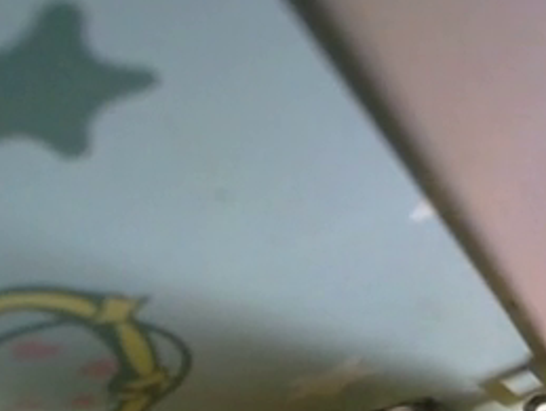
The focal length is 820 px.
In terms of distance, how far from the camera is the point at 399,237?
50mm

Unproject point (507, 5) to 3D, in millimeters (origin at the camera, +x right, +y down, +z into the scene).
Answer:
(11, -9, 37)

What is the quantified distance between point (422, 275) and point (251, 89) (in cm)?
2.0

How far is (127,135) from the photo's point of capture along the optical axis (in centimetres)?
4.1

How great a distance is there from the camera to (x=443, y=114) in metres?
0.042

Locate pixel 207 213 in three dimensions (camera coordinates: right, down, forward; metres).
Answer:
(-0.003, 0.000, 0.047)

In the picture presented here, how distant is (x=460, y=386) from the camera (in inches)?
2.74

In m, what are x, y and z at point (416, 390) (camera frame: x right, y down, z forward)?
(0.012, 0.016, 0.069)

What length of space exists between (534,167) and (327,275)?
0.048 feet

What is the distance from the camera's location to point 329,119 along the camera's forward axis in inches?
1.64

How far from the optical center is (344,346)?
60 mm

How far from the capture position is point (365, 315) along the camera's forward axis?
0.187 ft

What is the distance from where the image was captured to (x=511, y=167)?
46 mm

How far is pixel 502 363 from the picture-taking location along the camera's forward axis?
0.067m
